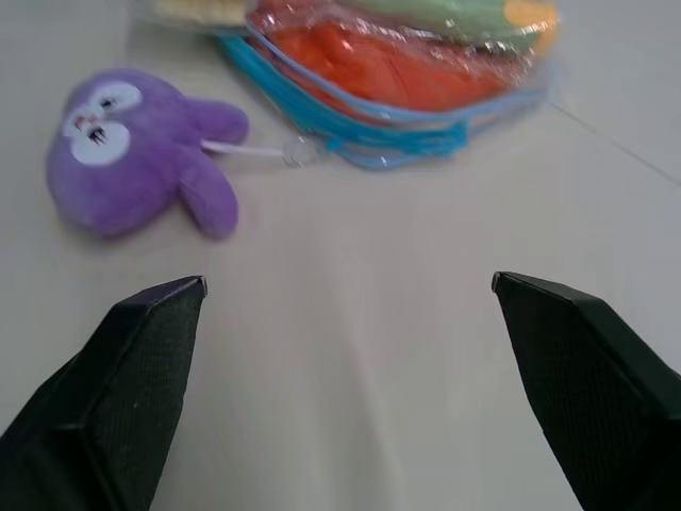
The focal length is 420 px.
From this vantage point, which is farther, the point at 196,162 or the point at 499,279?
the point at 196,162

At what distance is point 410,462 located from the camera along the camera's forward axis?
17.9 cm

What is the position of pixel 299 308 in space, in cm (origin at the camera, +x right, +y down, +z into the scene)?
(-1.7, 2.6, 21.5)

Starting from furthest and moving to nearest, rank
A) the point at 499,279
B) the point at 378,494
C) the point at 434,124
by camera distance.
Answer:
the point at 434,124, the point at 378,494, the point at 499,279

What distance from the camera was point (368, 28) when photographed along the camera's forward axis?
285 mm

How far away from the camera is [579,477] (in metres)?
0.070

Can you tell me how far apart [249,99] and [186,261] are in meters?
0.132

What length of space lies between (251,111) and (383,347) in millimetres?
183

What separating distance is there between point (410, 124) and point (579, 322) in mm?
198

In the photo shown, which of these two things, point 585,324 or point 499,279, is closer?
point 585,324

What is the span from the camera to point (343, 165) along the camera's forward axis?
27.1 cm

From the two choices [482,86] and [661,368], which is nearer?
[661,368]

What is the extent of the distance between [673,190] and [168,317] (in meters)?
0.349

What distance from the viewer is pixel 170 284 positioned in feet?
0.306

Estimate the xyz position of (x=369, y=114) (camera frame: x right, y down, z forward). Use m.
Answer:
(0.021, -0.081, 0.240)

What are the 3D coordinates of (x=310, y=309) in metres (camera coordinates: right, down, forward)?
(-0.012, 0.027, 0.215)

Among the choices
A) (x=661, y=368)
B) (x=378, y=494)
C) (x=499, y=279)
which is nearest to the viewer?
(x=661, y=368)

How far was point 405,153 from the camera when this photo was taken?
26.6 cm

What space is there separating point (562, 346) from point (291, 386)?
13.9cm

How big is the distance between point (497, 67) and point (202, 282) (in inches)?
11.49

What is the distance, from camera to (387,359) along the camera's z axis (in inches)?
8.03

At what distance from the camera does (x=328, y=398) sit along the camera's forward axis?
0.192 m

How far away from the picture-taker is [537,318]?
83mm
